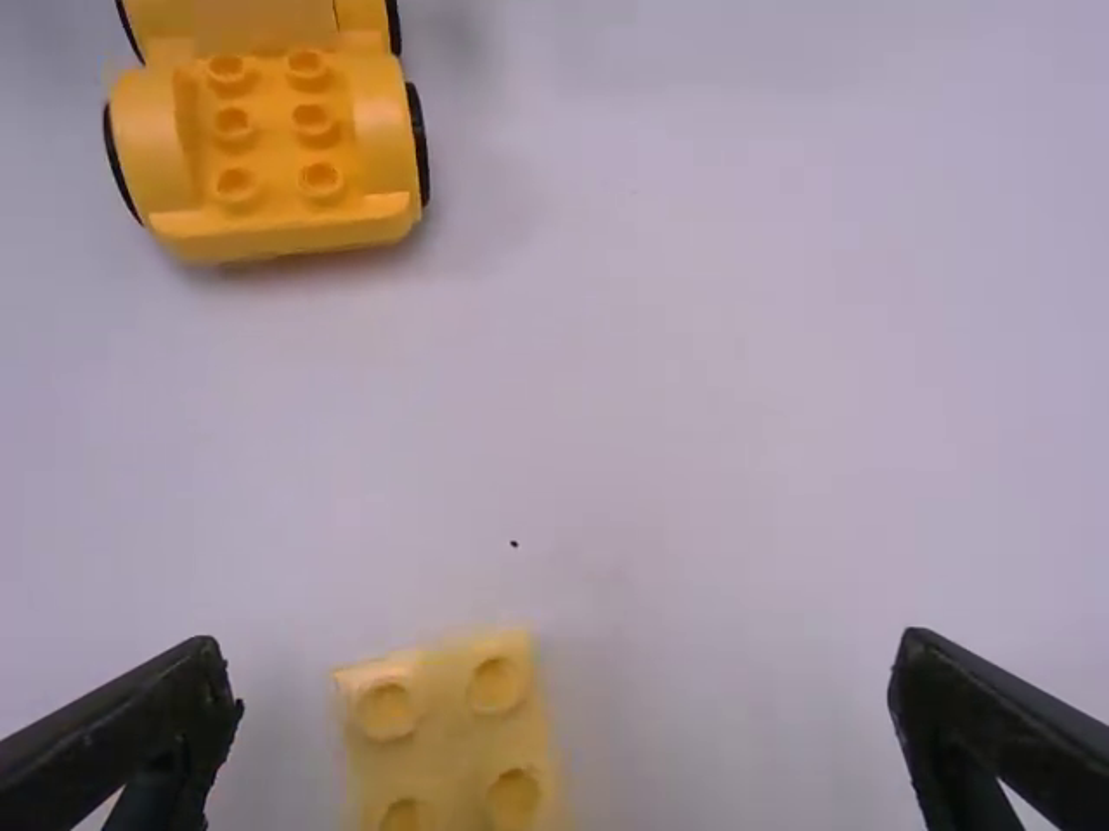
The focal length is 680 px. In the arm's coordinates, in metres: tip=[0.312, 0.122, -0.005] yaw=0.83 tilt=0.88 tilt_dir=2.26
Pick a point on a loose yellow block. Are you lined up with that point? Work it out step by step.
Loose yellow block: pixel (454, 736)
Going straight down, the gripper lands at: (544, 679)
Error right in the picture ≈ -0.014 m
Error up in the picture ≈ -0.009 m
Picture right, in the arm's axes = (cos(yaw), sin(yaw)) = (cos(0.83), sin(0.83)) = (0.675, 0.738)
Picture up, in the arm's axes = (-sin(yaw), cos(yaw)) = (-0.738, 0.675)
Move = error right * picture right + error up * picture up = -0.014 * (0.675, 0.738) + (-0.009) * (-0.738, 0.675) = (-0.003, -0.016) m
New position = tip + move = (0.312, 0.122) + (-0.003, -0.016) = (0.309, 0.106) m
Distance to move = sqrt((-0.003)^2 + (-0.016)^2) = 0.016 m
Lined up (within 0.02 m)? 0.016 < 0.02, so yes
